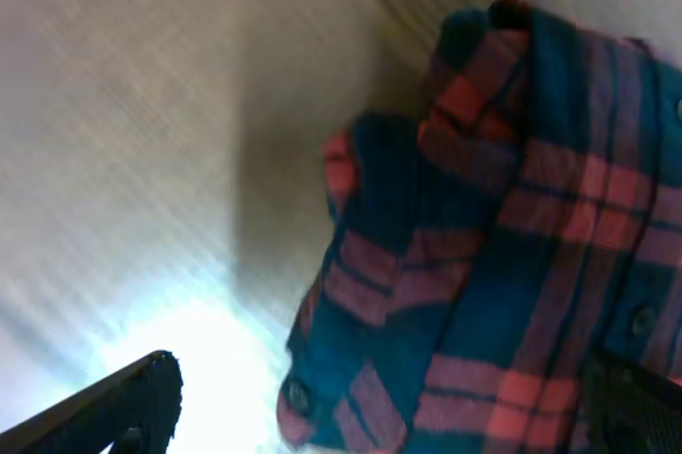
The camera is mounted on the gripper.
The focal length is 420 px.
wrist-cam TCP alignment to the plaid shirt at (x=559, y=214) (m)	0.05 to the right; 0.02 up
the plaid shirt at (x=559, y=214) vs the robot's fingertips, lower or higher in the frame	higher
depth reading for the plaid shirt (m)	0.12
